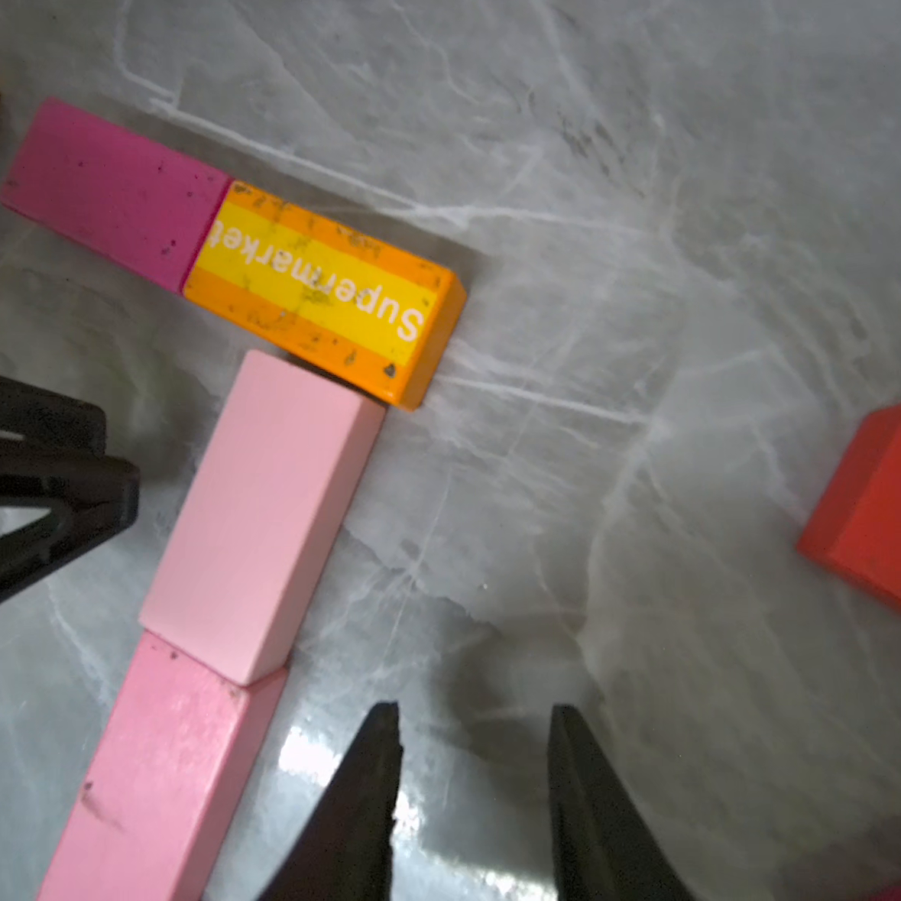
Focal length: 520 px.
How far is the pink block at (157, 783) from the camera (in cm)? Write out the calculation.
Real span ≈ 3.1 cm
Edges: (93, 757), (234, 814)
Apparent span = √((234 − 93)² + (814 − 757)²) = 152 px
Distance = focal length × real span / apparent span = 520 × 3.1 / 152 = 10.6 cm
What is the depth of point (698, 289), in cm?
11.1
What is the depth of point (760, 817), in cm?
9.8
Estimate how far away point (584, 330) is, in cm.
11.4
